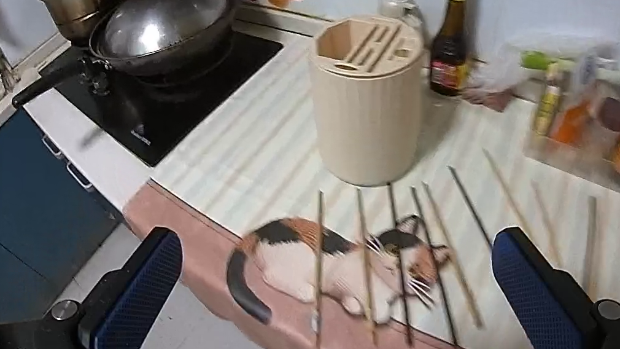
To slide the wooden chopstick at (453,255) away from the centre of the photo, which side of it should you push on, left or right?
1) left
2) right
1)
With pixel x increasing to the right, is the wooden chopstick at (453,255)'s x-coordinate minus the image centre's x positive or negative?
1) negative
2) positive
2)
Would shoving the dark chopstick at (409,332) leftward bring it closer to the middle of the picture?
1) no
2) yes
2)
